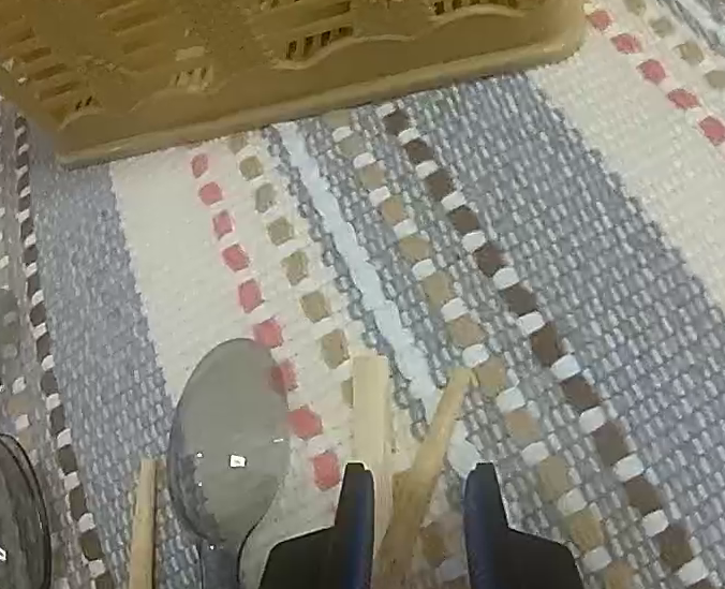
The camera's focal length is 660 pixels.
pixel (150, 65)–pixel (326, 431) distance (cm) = 11.3
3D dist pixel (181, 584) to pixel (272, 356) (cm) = 6.0
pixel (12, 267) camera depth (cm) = 20.8
